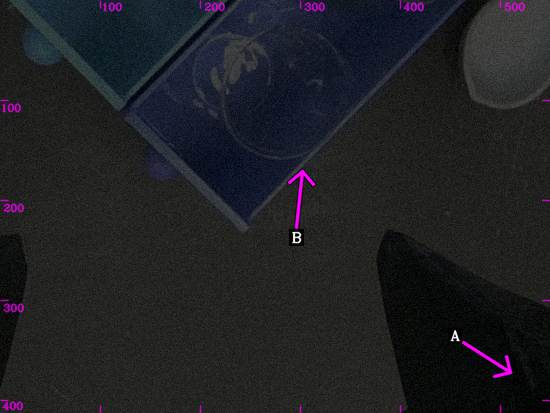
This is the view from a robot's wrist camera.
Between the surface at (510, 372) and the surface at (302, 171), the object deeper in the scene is the surface at (302, 171).
